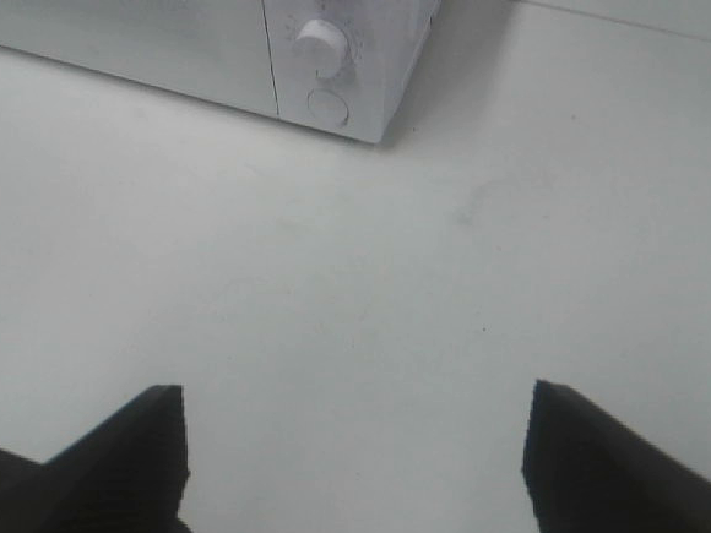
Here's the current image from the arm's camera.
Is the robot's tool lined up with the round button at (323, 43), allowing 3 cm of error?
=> no
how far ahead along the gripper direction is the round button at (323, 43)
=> about 35.3 cm
